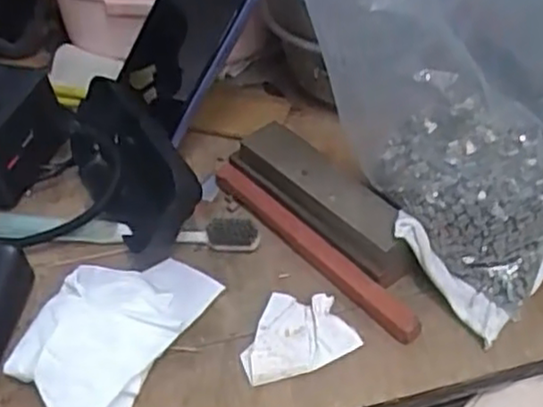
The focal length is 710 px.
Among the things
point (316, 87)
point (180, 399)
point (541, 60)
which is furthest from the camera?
point (316, 87)

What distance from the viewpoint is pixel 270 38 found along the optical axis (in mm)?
469

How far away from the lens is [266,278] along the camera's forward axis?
36.3cm

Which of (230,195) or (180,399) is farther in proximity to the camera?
(230,195)

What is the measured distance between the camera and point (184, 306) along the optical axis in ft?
1.116

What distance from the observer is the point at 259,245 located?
374mm

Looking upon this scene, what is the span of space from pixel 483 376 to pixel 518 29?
0.170 m

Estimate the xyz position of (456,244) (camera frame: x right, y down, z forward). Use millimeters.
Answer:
(88, 19, 330)

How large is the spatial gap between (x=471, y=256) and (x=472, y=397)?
68 millimetres

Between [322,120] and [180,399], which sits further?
[322,120]

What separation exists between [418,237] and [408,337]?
47 mm

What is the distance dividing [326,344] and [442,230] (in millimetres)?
76

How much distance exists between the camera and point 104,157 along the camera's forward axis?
0.419 metres

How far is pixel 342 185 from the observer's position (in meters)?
0.367

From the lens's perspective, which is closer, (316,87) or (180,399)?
(180,399)

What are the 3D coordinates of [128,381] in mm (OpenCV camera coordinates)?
(-62, 77, 305)

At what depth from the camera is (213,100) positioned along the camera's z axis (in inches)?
18.28

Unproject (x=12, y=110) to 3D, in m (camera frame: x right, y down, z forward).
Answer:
(-0.142, -0.051, 0.403)

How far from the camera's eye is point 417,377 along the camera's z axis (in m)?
0.310

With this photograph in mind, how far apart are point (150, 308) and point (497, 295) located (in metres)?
0.167

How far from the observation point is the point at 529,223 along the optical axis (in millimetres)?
326

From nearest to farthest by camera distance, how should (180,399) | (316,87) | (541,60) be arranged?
(180,399), (541,60), (316,87)

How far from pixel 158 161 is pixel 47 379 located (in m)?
0.163
